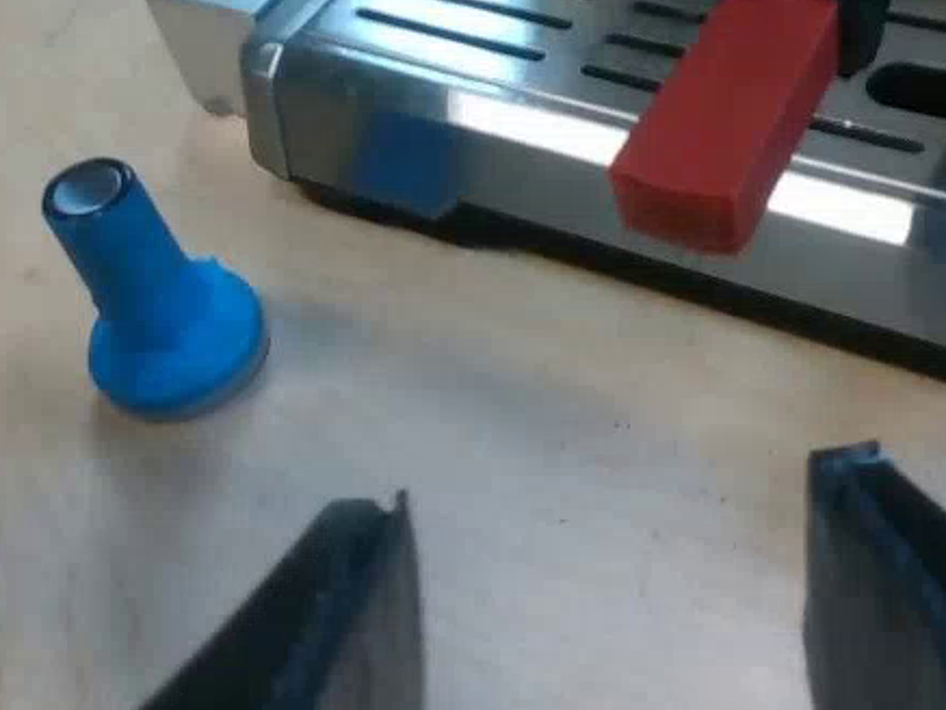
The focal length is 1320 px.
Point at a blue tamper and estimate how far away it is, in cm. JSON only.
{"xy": [150, 306], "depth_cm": 36.0}
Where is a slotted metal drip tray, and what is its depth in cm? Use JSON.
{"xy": [518, 14], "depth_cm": 39.0}
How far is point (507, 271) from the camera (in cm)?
39.6
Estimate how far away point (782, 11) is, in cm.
21.4
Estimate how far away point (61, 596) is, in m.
0.343
